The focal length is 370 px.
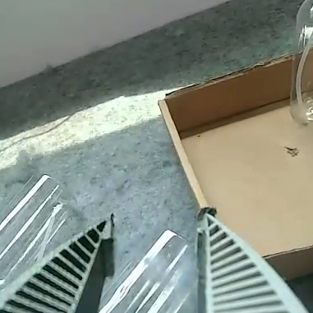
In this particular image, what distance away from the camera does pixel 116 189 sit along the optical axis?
0.30m

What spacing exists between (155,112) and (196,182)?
0.454 feet

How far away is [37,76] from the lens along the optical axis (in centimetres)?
45.0

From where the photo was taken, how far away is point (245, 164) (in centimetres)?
28.7

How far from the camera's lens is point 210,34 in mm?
424

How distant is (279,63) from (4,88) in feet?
1.05

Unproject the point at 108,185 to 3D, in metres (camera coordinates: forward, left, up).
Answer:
(0.305, 0.040, -0.024)

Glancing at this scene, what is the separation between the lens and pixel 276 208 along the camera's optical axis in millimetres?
257

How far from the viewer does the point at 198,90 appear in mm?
299

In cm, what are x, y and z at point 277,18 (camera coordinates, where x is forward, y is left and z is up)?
(41.6, -12.8, 14.7)

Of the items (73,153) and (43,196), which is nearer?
(43,196)

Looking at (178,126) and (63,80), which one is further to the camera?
(63,80)

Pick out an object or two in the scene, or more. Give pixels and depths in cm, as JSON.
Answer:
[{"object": "bare bottle", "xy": [145, 304], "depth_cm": 23.1}]

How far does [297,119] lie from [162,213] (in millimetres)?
131

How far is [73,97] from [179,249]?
0.22m

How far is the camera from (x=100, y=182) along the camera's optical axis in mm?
309

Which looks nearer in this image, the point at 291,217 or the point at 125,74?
the point at 291,217

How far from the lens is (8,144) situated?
0.37m
